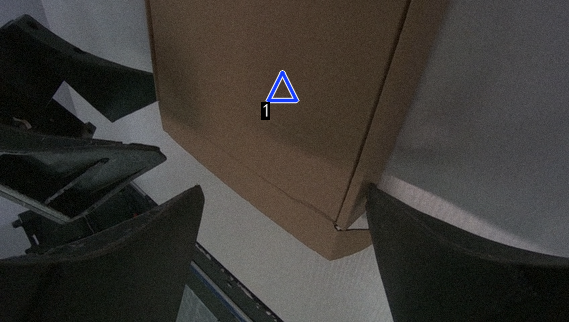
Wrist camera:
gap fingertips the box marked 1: 5.4 centimetres
